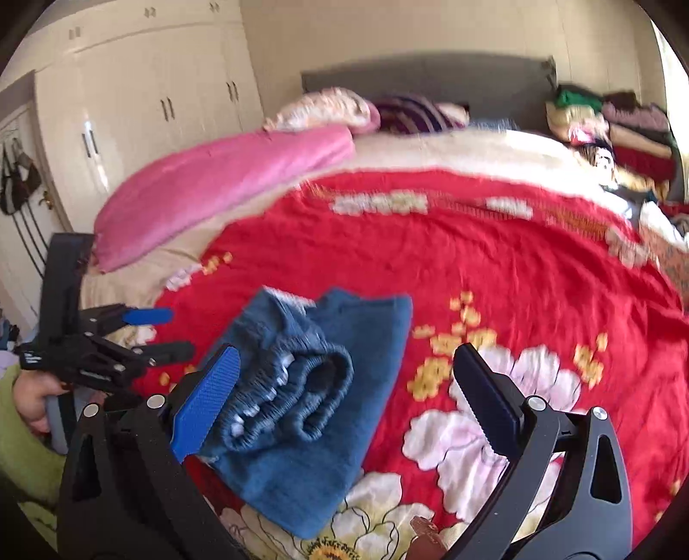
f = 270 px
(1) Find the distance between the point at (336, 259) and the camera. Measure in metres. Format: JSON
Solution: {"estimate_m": 0.388}
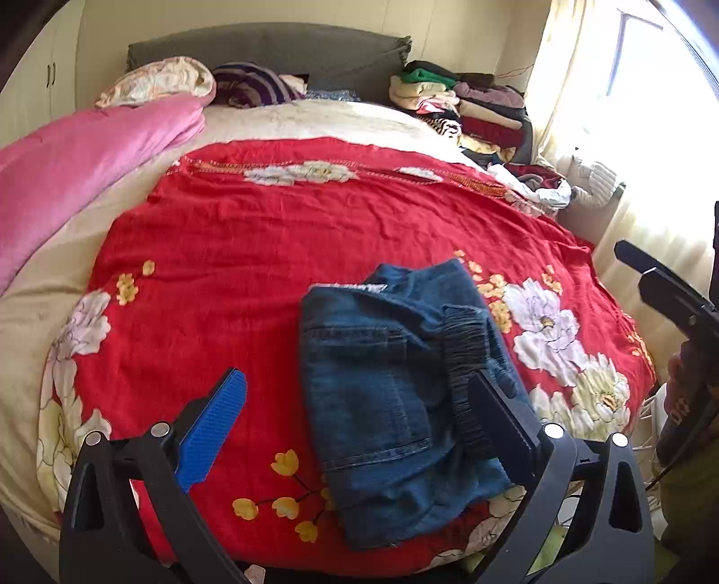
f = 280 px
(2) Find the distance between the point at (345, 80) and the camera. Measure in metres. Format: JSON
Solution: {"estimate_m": 1.518}
